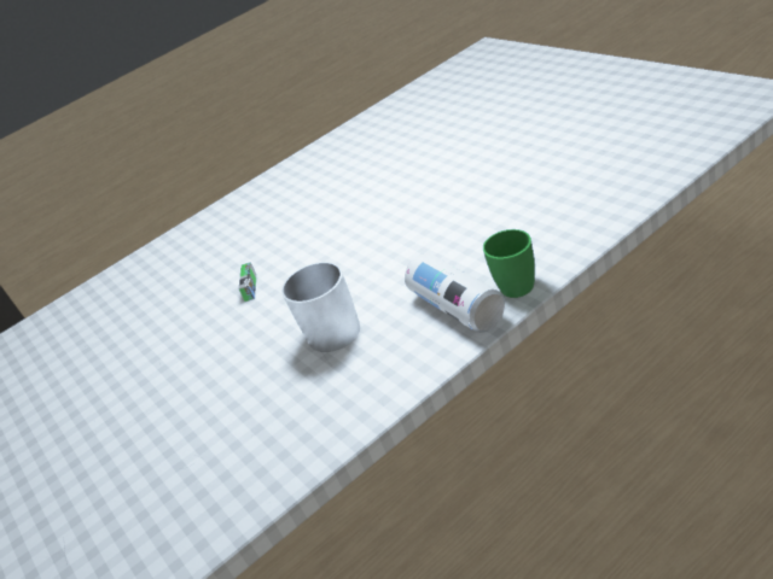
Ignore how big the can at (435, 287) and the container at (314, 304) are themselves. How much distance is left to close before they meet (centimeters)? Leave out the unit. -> 6.8
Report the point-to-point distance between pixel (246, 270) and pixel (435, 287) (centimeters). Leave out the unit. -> 32.0
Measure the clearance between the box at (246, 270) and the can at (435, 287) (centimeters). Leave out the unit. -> 23.7
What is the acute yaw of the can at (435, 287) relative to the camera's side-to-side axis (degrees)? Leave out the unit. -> 54
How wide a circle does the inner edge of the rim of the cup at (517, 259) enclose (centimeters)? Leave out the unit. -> 5.3
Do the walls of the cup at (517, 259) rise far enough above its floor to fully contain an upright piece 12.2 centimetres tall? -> no
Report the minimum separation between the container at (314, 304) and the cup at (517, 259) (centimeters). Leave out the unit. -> 16.7
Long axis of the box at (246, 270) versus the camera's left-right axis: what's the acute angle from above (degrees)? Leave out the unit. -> 85
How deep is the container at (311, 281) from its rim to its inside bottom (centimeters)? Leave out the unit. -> 8.1
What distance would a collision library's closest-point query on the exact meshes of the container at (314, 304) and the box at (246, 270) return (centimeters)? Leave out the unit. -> 13.1
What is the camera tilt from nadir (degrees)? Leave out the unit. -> 55
